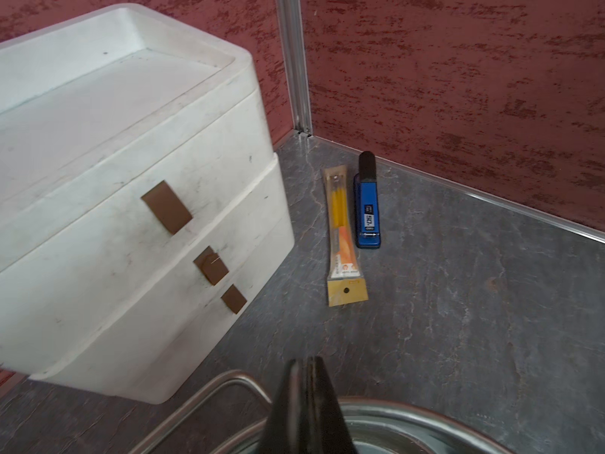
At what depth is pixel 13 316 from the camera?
14.9cm

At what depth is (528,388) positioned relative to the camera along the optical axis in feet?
0.874

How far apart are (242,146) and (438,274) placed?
29.8 cm

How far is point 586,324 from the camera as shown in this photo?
294mm

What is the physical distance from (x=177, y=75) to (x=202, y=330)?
249 mm

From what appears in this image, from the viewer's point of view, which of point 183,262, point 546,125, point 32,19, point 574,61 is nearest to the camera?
point 183,262

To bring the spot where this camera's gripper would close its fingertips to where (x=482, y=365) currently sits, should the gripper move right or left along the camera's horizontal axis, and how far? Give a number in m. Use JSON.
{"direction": "right", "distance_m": 0.200}

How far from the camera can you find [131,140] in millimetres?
162

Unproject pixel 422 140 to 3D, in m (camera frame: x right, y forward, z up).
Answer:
(0.236, 0.498, 0.158)

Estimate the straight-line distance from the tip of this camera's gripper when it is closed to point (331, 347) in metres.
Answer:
0.236

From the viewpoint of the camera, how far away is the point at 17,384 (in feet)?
1.082

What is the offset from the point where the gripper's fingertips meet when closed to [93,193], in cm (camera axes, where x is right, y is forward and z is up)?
(-12.8, 6.1, 6.9)

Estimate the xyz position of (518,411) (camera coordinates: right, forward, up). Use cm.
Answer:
(21.8, 25.7, -17.5)

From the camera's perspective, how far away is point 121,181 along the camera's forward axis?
0.544 ft

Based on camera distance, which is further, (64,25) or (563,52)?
(563,52)

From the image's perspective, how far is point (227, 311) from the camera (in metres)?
0.318

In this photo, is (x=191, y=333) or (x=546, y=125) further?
(x=546, y=125)

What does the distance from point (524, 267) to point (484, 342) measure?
4.92 inches

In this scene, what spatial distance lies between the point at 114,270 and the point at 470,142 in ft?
1.746

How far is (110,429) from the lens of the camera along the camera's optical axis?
288mm

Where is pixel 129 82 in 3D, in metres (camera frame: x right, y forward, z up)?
(-0.166, 0.245, 0.129)

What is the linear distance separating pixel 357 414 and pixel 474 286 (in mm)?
283

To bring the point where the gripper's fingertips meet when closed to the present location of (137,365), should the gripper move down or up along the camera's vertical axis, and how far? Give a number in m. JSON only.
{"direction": "down", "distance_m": 0.068}

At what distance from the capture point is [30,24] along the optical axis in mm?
251

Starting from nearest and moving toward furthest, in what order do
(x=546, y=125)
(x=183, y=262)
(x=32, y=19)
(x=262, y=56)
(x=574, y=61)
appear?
1. (x=183, y=262)
2. (x=32, y=19)
3. (x=574, y=61)
4. (x=546, y=125)
5. (x=262, y=56)

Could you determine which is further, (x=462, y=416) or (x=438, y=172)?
(x=438, y=172)

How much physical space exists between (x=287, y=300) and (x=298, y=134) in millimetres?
414
